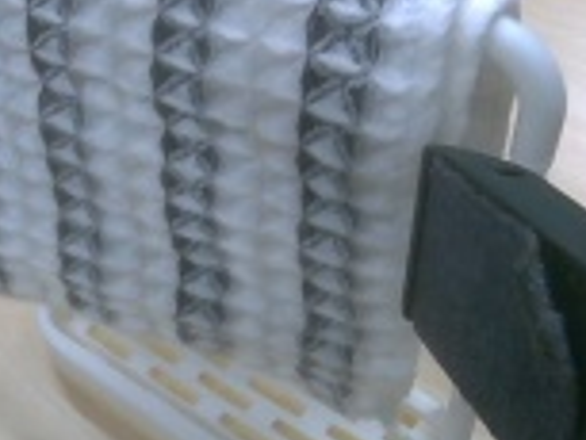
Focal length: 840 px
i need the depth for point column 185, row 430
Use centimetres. I'd estimate 28.1 centimetres.
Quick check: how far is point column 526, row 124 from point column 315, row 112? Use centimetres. Best guess: 3.6 centimetres.
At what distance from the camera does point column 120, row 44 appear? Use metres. Roughly 0.179 metres.
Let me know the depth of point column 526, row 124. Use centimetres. About 15.8 centimetres from the camera.
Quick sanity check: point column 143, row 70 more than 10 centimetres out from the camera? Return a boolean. True
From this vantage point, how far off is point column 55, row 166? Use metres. Looks like 0.212 metres.
